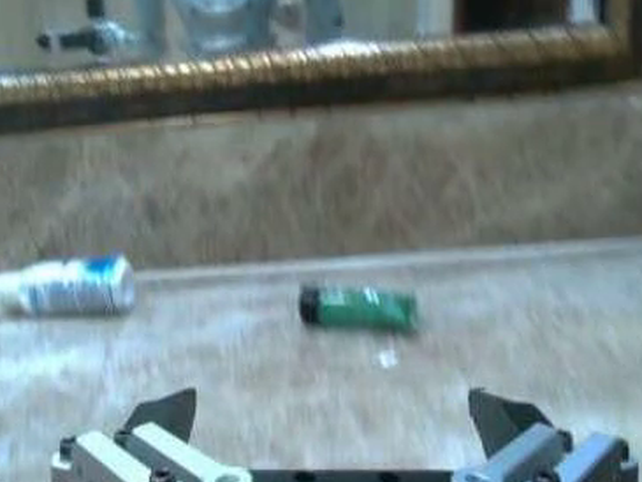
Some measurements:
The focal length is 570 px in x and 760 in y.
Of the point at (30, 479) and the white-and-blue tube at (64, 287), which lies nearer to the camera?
the point at (30, 479)
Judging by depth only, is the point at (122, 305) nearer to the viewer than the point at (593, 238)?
yes
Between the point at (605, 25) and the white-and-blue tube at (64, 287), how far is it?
59.0 cm
